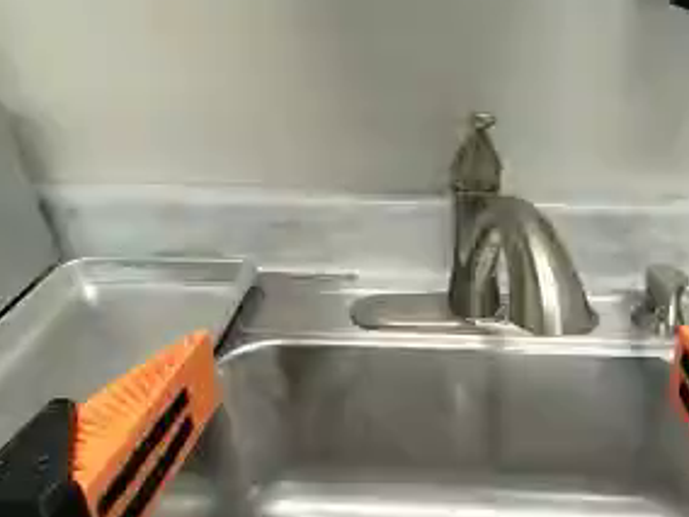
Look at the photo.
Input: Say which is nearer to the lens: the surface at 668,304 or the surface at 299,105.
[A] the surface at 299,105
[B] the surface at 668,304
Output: B
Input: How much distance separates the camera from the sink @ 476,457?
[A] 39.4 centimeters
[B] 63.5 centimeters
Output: B
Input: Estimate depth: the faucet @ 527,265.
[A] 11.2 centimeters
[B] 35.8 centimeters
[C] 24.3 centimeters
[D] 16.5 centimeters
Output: B
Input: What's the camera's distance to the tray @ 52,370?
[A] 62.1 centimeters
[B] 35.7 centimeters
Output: A
